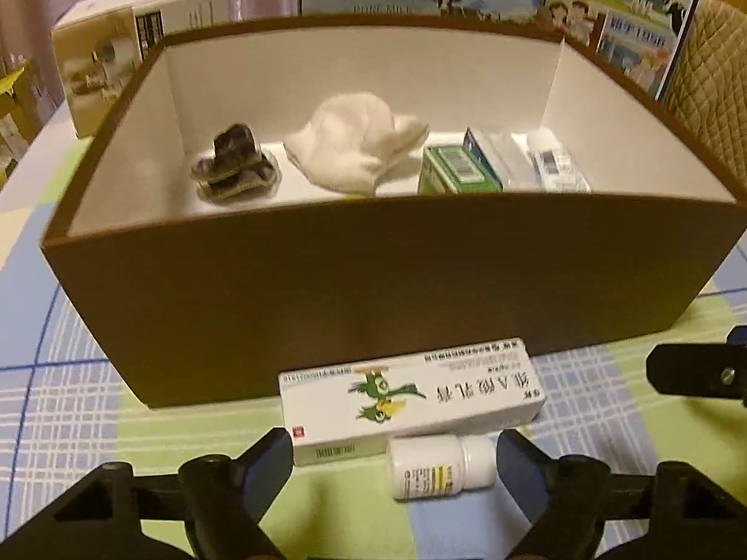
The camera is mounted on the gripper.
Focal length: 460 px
Question: Someone directly in front of the camera, looking back at it, wants to face the brown box at (202, 300). Should they turn left or right?
Answer: right

Question: Suppose the brown box at (202, 300) and the white medicine carton at (338, 411) traded containers that were each made to measure. Which would end up with spare room, the white medicine carton at (338, 411) or the brown box at (202, 300)?
Answer: the white medicine carton

Question: If a gripper can open just wide enough to grasp the brown box at (202, 300), can it open wide enough to grasp the white medicine carton at (338, 411)?
Answer: yes

